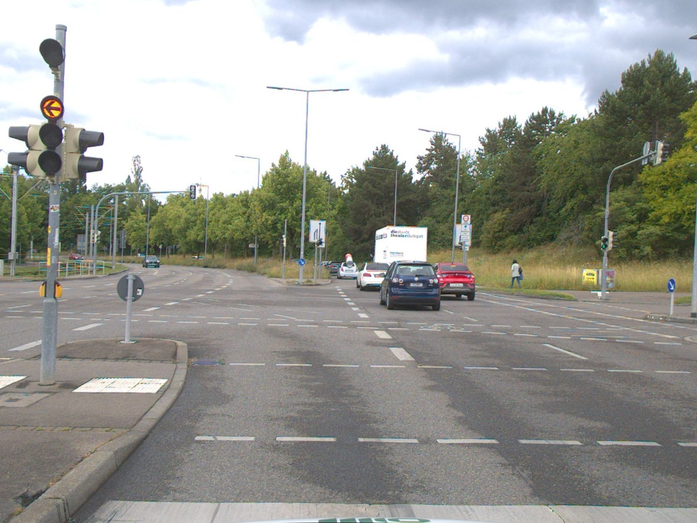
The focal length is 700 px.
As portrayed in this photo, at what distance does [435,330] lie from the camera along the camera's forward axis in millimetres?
15699

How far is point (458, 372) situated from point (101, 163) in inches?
210

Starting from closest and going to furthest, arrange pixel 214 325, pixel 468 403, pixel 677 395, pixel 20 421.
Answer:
pixel 20 421, pixel 468 403, pixel 677 395, pixel 214 325

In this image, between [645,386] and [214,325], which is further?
[214,325]

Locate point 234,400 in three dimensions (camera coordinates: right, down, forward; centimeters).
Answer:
(-123, 142, 756)

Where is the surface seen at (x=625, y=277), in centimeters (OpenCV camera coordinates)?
(1531, 84, 3918)

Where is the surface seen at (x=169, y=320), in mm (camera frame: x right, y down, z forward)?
(-4349, 1351, 16990)

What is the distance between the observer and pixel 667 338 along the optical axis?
14674 millimetres

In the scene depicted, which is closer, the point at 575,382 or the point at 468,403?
the point at 468,403

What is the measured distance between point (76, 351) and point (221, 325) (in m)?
5.56

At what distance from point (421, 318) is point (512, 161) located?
57.3 meters

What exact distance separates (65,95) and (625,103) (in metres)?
52.9

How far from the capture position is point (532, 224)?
71.9m

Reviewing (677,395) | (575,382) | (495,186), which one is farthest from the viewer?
(495,186)

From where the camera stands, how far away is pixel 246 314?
19308 mm

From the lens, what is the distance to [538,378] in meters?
9.41

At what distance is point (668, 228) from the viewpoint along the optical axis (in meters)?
48.2

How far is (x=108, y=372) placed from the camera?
8870 mm

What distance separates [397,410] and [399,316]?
40.9ft

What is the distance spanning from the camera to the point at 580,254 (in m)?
57.7

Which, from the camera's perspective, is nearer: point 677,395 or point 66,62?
point 66,62

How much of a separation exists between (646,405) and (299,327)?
9071mm

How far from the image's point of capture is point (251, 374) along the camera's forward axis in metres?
9.28
